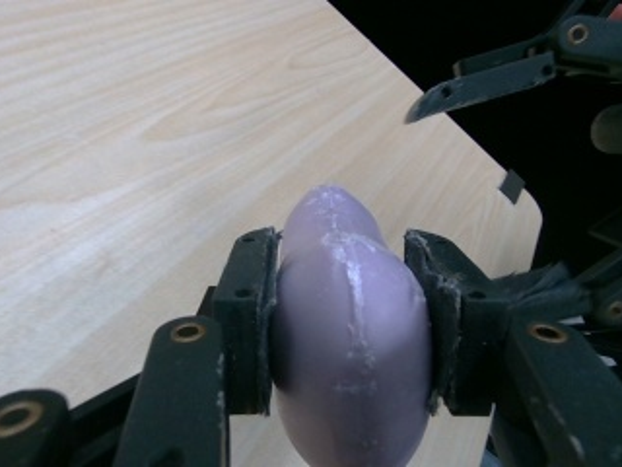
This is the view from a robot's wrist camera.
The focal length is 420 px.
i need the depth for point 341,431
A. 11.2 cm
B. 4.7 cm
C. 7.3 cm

C.

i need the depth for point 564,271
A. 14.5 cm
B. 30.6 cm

A.

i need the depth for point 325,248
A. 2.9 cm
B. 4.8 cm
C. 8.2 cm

C.

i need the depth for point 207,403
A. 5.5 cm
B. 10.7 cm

A.

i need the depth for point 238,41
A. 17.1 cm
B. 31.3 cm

B.

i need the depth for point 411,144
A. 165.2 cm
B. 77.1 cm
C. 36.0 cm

C.

